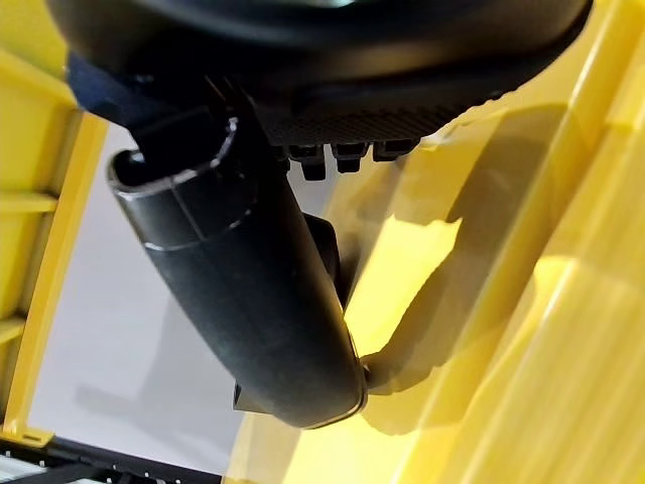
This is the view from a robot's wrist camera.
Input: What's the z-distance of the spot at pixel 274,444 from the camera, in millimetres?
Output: 195 millimetres
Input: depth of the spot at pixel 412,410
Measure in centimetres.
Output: 8.9 centimetres
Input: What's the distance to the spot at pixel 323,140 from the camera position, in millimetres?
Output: 69 millimetres
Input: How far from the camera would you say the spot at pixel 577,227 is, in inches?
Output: 2.9 inches
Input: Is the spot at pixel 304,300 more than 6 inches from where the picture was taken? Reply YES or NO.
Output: NO
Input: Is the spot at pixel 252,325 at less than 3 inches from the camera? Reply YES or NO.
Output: YES
